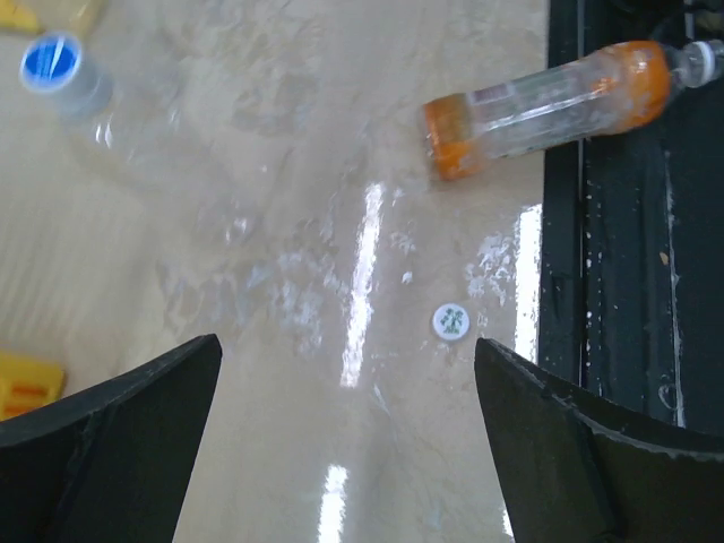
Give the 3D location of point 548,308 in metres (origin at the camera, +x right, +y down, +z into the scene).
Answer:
(0.142, 0.026, 0.350)

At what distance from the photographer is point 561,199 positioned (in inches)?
14.57

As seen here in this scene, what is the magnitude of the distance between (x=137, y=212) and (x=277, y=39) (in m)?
0.225

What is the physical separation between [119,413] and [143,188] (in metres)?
0.396

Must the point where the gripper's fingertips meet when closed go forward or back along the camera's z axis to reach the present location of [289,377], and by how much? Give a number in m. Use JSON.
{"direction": "forward", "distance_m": 0.214}

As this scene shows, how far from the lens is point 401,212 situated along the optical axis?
1.267ft

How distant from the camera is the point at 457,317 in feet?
1.134

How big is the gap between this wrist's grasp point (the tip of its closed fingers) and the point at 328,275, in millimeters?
234

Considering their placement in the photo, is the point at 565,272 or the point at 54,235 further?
the point at 54,235

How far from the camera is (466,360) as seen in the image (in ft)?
1.140

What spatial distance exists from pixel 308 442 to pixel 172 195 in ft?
0.861

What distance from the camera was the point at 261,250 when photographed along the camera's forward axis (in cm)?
39.4

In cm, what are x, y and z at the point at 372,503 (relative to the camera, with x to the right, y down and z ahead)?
(0.3, 17.2, 33.0)

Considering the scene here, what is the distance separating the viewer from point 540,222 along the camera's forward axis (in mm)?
368

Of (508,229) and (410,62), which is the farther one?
(410,62)

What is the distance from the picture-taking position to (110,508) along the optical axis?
0.085 metres

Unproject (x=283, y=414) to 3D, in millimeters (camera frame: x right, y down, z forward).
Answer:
(-69, 113, 355)

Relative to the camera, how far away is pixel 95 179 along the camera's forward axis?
437 millimetres

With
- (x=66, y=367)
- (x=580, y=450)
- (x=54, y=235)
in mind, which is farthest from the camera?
(x=54, y=235)

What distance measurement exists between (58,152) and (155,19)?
7.03 inches

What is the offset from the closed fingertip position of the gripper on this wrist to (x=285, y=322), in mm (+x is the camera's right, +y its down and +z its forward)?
(-63, 16, 226)

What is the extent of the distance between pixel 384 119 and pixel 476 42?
0.389 ft

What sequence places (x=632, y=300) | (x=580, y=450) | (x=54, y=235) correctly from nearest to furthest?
(x=580, y=450) → (x=632, y=300) → (x=54, y=235)

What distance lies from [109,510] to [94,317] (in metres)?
0.373

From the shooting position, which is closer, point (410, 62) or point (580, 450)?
point (580, 450)

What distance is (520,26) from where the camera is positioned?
41.8 centimetres

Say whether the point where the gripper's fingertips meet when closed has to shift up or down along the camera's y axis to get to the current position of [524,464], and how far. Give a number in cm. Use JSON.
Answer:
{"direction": "down", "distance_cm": 2.0}
